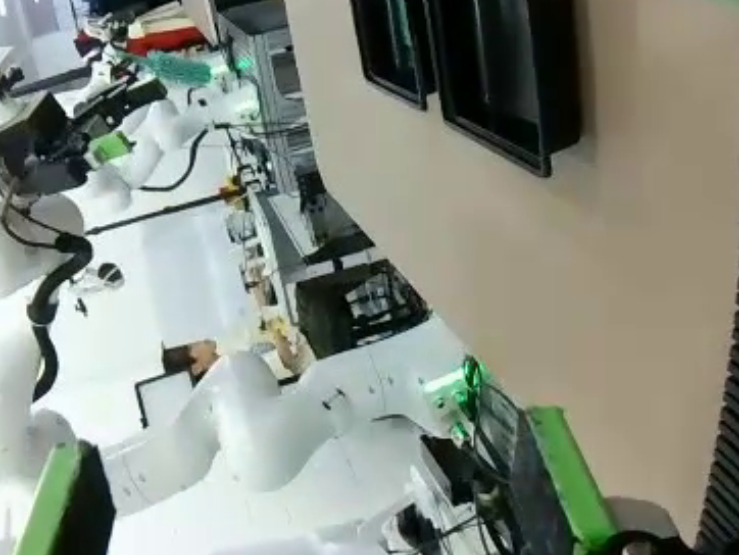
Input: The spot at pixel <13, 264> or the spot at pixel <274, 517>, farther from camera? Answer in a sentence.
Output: Looking at the spot at pixel <13, 264> and the spot at pixel <274, 517>, the one further back is the spot at pixel <274, 517>.
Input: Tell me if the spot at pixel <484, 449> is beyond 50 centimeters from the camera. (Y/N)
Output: Y
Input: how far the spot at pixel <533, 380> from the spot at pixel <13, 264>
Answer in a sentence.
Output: Measured point to point, the spot at pixel <533, 380> and the spot at pixel <13, 264> are 54.1 centimeters apart.
